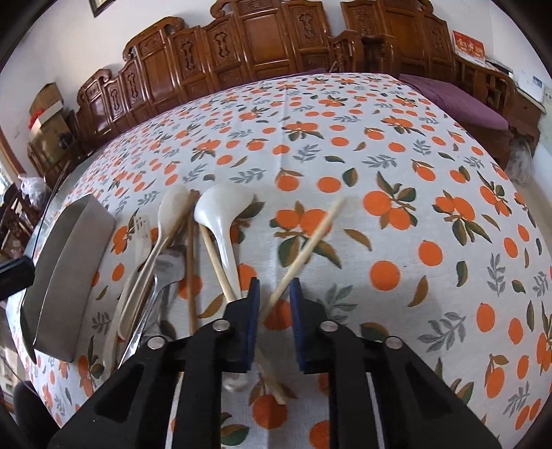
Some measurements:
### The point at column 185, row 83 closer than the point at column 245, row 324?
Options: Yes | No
No

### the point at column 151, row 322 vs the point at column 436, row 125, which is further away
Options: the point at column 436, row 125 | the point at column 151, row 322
the point at column 436, row 125

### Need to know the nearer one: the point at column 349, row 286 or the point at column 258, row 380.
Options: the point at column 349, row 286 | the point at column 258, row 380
the point at column 258, row 380

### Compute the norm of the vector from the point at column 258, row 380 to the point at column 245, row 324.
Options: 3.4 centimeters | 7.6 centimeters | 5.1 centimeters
5.1 centimeters

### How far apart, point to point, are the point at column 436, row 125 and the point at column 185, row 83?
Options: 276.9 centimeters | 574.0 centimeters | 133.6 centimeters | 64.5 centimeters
133.6 centimeters

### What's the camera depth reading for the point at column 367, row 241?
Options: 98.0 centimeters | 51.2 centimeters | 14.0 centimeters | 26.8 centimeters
14.0 centimeters

